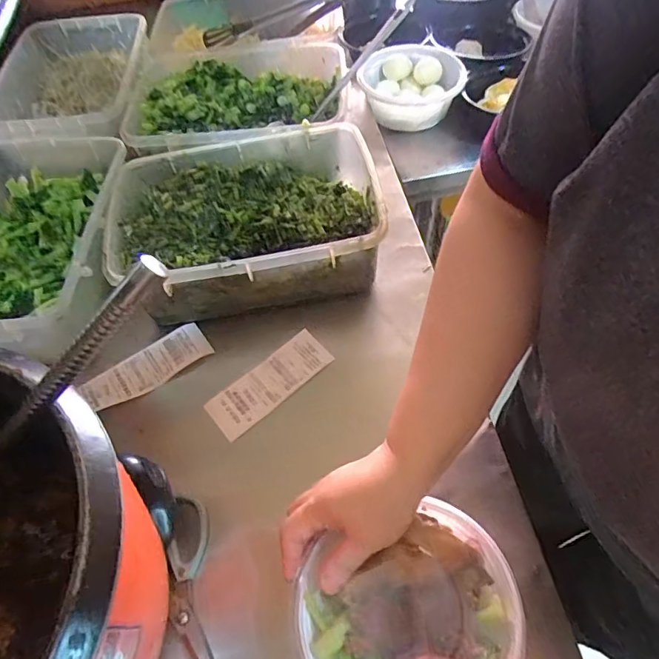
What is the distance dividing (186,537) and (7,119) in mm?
647

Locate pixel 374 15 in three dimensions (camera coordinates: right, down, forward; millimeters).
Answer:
(84, -590, 923)

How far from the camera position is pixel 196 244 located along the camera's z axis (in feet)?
1.86

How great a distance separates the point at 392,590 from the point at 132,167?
540 mm

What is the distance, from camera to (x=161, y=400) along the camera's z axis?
54.3 centimetres

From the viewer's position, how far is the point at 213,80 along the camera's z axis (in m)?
0.73

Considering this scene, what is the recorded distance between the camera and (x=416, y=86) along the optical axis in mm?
817

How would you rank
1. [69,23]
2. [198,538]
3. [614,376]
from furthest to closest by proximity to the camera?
[69,23] > [198,538] > [614,376]

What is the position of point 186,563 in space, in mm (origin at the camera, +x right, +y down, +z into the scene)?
(-125, 205, 429)

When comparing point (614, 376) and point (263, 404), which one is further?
point (263, 404)

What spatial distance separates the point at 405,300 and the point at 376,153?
265mm

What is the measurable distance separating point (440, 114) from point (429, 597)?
2.193 ft

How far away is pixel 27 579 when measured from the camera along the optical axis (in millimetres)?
349

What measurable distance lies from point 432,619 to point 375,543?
7.4 cm

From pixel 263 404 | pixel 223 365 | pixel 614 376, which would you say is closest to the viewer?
pixel 614 376

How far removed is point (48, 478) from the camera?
408 mm

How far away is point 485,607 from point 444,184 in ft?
1.93

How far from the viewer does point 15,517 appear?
1.228 ft

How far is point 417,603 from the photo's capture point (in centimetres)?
36.2

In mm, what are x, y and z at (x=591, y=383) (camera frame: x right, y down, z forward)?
(148, 30, 277)

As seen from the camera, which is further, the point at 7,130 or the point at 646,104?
the point at 7,130

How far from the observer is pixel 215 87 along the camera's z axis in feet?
2.38

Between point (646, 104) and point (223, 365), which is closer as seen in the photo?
point (646, 104)
